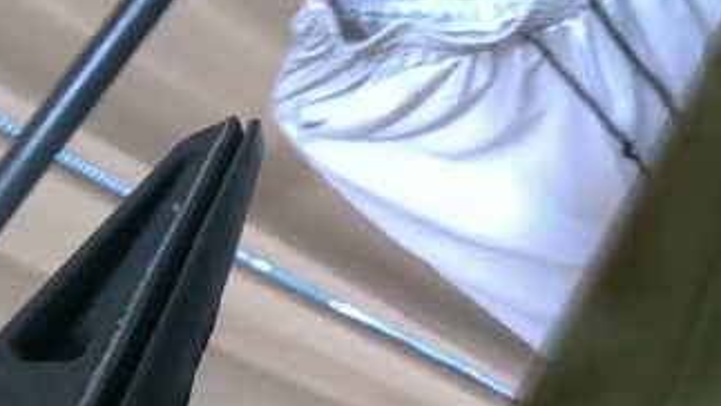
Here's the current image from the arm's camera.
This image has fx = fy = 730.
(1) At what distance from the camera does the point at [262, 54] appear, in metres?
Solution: 0.662
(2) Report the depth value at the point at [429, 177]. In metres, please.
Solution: 0.557
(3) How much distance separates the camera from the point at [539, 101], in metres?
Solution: 0.477
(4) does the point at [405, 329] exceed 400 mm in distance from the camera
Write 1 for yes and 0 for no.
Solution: 1
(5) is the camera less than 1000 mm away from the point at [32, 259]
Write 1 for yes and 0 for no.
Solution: 1
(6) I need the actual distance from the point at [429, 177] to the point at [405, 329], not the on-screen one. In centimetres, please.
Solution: 31.5
